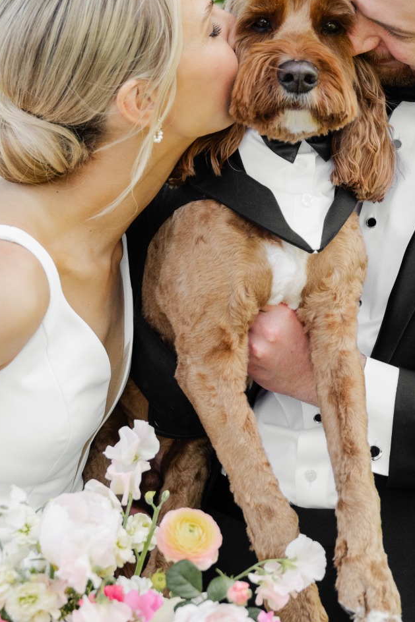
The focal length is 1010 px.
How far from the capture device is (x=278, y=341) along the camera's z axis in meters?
2.25

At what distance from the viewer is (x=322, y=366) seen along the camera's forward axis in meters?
2.21

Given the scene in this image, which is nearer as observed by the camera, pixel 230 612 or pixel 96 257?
pixel 230 612

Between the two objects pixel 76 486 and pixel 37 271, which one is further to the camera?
pixel 76 486

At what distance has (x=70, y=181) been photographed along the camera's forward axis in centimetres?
221

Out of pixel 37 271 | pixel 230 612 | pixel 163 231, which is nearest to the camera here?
pixel 230 612

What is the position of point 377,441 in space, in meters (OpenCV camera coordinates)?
(0.37, 0.28, 2.20)

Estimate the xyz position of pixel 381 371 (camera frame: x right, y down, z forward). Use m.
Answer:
(0.38, 0.13, 2.19)

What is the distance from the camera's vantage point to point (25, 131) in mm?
2120

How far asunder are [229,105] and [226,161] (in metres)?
0.14

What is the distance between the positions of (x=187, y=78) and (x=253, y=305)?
52 centimetres

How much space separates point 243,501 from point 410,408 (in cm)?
40

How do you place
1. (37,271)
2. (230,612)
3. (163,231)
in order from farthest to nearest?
(163,231)
(37,271)
(230,612)

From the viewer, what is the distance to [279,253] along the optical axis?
223cm

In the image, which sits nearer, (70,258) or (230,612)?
(230,612)

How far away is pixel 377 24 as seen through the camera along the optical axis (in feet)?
7.75

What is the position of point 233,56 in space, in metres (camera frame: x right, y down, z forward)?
(0.06, -0.59, 2.32)

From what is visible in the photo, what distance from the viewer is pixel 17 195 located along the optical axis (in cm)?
217

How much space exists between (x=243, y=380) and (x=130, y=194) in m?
0.49

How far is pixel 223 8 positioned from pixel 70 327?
3.32 feet

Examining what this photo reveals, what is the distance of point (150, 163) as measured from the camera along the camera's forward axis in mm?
2279

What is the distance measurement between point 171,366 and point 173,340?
64 millimetres

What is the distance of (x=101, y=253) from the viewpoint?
2.32 meters
